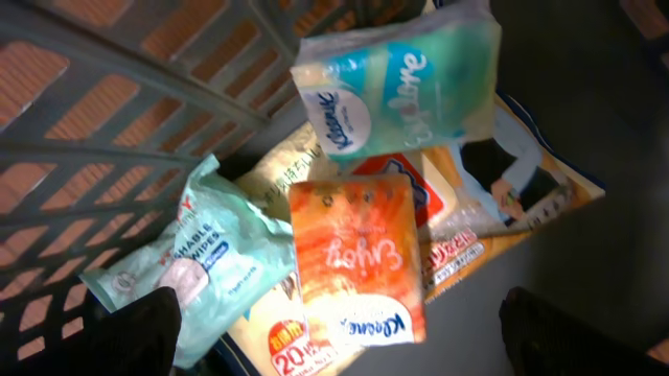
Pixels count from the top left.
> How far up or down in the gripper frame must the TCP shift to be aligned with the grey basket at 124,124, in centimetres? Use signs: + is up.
4.3
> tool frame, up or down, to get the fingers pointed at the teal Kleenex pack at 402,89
up
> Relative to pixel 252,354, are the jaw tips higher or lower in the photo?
higher
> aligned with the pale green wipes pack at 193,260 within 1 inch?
no
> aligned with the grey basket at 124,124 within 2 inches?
no
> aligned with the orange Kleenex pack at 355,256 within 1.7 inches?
yes
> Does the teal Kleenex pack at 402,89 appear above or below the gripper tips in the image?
above
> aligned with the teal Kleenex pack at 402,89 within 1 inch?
no
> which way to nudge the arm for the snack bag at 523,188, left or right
right
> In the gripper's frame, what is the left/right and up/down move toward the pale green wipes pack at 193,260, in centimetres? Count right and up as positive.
-6.9, -3.3
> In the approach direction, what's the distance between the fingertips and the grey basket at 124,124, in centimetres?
3.5
